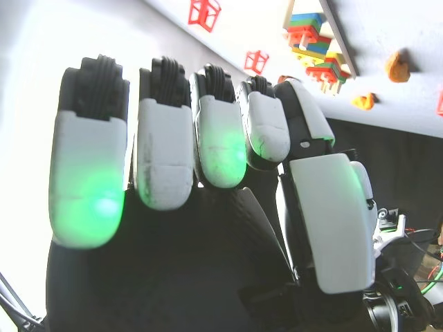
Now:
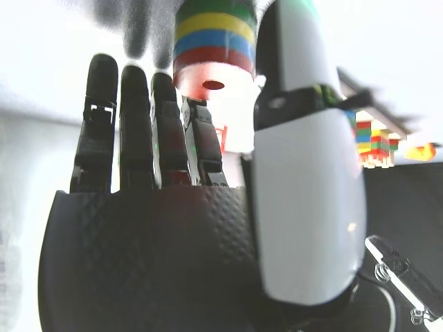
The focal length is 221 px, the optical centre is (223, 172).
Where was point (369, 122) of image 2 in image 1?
[329, 38]
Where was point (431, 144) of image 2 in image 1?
[372, 96]
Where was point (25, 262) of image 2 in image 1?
[12, 83]
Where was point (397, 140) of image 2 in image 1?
[347, 74]
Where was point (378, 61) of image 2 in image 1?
out of view
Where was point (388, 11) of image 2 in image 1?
out of view
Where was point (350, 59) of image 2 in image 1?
out of view
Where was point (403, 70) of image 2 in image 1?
out of view
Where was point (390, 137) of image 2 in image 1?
[342, 67]
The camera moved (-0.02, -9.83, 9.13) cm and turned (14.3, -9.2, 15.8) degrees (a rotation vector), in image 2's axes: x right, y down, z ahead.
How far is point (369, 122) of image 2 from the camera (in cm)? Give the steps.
In image 1: (329, 38)
Lens distortion: too large to triangulate
Depth by eye ≈ 22.3 cm
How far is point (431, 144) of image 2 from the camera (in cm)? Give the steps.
In image 1: (372, 96)
Lens distortion: too large to triangulate
Depth by eye ≈ 36.7 cm
